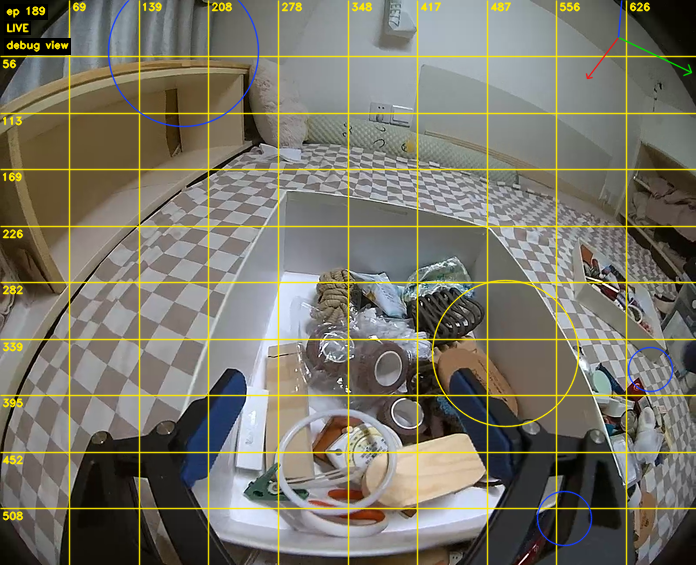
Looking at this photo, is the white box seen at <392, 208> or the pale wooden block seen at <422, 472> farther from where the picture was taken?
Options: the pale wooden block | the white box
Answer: the white box
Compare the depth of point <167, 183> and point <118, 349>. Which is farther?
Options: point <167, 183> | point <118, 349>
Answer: point <167, 183>
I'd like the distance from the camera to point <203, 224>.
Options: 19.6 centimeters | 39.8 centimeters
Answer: 39.8 centimeters
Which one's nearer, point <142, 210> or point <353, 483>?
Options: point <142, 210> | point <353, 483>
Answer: point <353, 483>
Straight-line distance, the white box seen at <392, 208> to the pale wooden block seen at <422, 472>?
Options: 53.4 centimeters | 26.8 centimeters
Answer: 26.8 centimeters
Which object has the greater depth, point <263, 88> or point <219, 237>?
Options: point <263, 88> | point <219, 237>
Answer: point <263, 88>
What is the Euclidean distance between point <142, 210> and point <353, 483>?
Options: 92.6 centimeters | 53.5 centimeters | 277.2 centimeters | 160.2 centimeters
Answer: 53.5 centimeters
